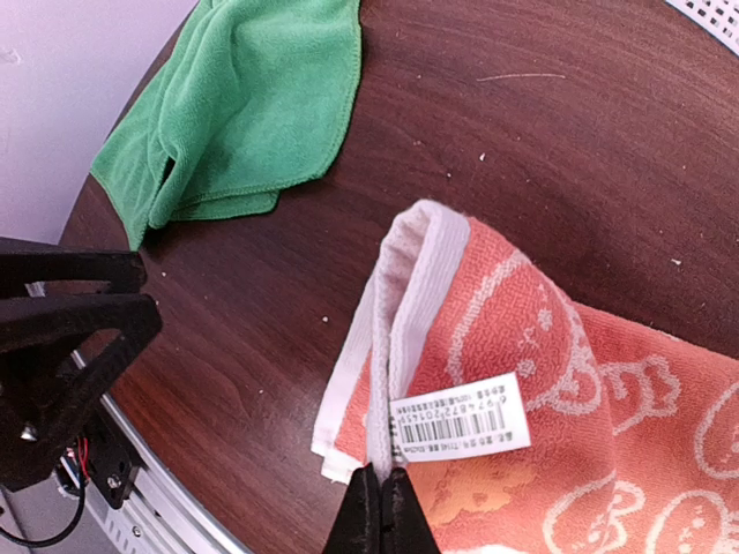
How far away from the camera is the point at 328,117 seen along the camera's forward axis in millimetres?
238

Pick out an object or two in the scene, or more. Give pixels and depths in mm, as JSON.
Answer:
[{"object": "barcode label", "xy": [460, 418], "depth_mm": 74}]

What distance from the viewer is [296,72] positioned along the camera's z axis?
0.808ft

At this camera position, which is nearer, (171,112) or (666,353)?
(666,353)

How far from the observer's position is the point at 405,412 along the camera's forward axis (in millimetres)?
84

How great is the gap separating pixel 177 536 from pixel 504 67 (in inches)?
15.81

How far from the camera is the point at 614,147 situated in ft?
0.598

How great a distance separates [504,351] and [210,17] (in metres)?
0.279

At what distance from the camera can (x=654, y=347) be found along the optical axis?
0.432ft

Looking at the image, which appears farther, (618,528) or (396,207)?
(396,207)

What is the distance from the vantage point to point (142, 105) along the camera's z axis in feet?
0.996

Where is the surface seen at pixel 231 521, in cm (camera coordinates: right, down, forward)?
(-9.7, 16.6, 21.6)

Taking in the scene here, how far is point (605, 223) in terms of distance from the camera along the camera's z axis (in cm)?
17.9

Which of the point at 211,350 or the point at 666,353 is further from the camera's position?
the point at 211,350

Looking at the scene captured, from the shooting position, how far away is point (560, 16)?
0.667 ft

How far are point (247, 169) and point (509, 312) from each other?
0.205 meters

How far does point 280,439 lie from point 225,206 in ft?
0.512

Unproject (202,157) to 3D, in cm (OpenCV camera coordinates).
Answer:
(-12.5, -8.5, 25.7)
